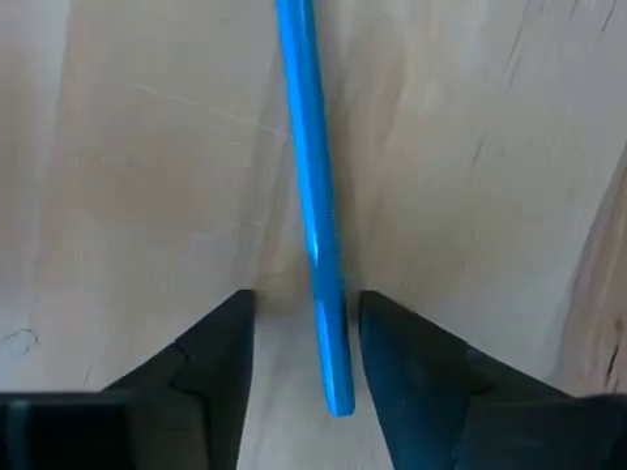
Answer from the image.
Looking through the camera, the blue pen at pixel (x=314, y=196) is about 9.6 centimetres away.
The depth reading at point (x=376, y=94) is 9.9 centimetres.
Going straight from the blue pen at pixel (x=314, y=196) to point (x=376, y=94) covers 2.8 centimetres.
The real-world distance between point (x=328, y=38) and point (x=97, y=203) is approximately 6.6 centimetres.
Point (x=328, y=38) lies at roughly 9.5 centimetres from the camera.
